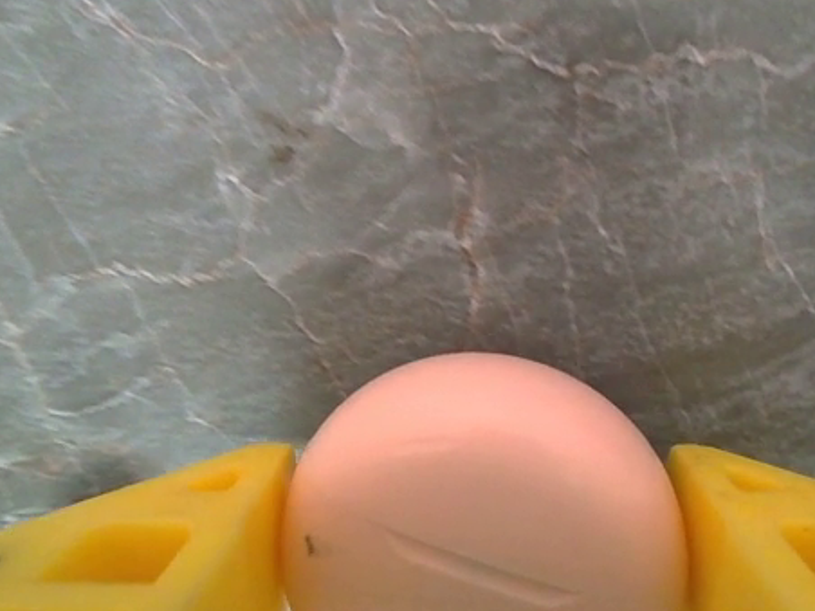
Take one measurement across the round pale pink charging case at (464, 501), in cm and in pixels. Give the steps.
Actual size ~ 4.4 cm
Endpoints: (287, 501), (675, 501)
Size in the image = 675 - 287 = 388 px
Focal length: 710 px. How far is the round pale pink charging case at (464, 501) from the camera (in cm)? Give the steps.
Distance from the camera = focal length * actual size / size in the image = 710 * 4.4 / 388 = 8.1 cm
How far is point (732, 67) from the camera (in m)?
0.088
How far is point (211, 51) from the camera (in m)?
0.096
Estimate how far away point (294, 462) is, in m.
0.086
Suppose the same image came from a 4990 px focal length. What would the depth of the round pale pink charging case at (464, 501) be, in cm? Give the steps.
Distance from the camera = focal length * actual size / size in the image = 4990 * 4.4 / 388 = 56.6 cm
